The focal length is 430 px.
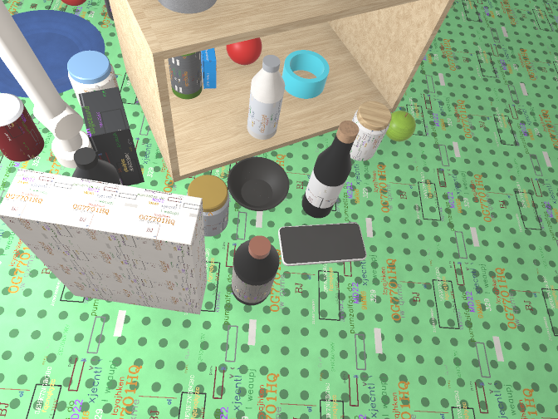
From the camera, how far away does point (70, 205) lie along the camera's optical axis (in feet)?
1.494

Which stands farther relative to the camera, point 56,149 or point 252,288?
point 56,149

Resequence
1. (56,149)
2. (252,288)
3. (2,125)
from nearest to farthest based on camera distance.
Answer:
(252,288) < (2,125) < (56,149)

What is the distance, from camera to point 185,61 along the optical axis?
810 millimetres

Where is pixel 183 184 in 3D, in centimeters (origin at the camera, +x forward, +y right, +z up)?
(81.4, -18.4, 4.9)

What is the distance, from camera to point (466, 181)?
905 mm

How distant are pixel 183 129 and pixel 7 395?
53.7 centimetres

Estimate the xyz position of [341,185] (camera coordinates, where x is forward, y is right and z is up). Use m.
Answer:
(0.726, 0.106, 0.040)

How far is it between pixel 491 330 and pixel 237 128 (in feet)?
2.000

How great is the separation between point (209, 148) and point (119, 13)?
279 millimetres

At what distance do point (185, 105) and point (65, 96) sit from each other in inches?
9.85

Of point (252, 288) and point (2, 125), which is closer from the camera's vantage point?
point (252, 288)

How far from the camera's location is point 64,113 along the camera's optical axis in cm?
69.5

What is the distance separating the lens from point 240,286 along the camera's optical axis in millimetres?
653

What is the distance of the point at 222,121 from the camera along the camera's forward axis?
881 millimetres

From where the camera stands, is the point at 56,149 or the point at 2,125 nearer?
the point at 2,125

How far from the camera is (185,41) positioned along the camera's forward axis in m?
0.561

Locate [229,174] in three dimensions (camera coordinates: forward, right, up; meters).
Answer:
(0.790, -0.092, 0.064)

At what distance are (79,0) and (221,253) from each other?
70.7 cm

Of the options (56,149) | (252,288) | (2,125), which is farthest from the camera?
(56,149)

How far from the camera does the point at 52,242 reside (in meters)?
0.492

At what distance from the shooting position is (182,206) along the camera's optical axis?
0.472 meters

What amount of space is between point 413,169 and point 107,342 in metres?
0.671
